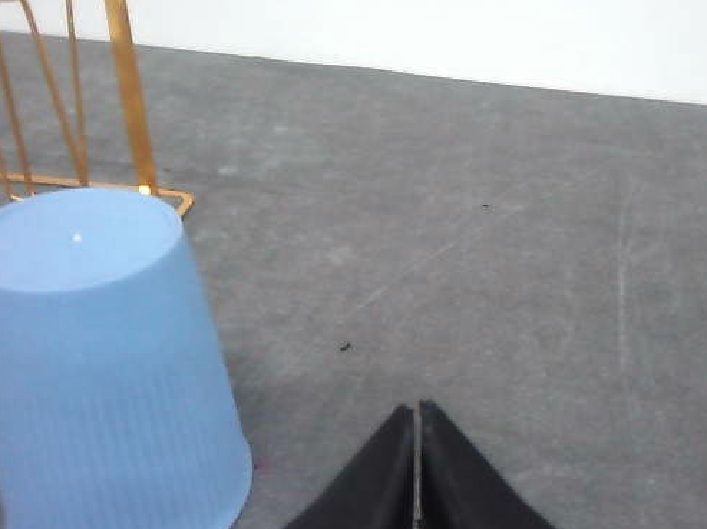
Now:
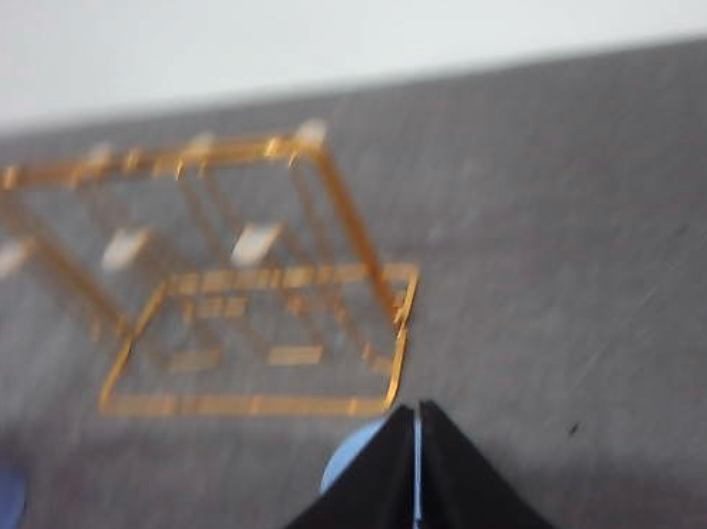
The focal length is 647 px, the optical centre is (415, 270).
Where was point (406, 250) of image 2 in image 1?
[187, 179]
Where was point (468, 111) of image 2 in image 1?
[289, 92]
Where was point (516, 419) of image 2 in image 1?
[280, 332]
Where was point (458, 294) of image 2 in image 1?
[239, 221]
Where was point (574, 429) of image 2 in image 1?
[346, 347]
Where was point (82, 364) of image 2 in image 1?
out of view
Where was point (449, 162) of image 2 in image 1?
[258, 122]
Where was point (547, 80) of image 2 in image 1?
[373, 88]
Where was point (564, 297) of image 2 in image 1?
[358, 238]
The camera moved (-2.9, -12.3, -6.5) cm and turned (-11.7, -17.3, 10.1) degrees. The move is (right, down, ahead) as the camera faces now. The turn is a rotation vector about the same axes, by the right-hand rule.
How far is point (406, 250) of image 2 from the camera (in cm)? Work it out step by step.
Same point in image 1: (187, 179)
Lens distortion: small
Corrected for the turn = (187, 179) rotated by (11.7, 17.3, -10.1) degrees = (362, 73)
Shift in y = 73 − 250 = -177 px
Pixels from centre = 73 − 270 = -197 px
Depth = (focal length × move down − pixels from centre × move ahead) / shift = (647 × (-12.3) − (-197) × (-6.5)) / (-177) = (-7958.1 − 1280.5) / (-177) = -9238.6 / (-177) = 52.2 cm
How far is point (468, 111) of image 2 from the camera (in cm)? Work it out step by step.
Same point in image 1: (289, 92)
Lens distortion: small
Corrected for the turn = (289, 92) rotated by (11.7, 17.3, -10.1) degrees = (441, -46)
Shift in y = -46 − 111 = -157 px
Pixels from centre = -46 − 270 = -316 px
Depth = (focal length × move down − pixels from centre × move ahead) / shift = (647 × (-12.3) − (-316) × (-6.5)) / (-157) = (-7958.1 − 2054) / (-157) = -10012.1 / (-157) = 63.8 cm
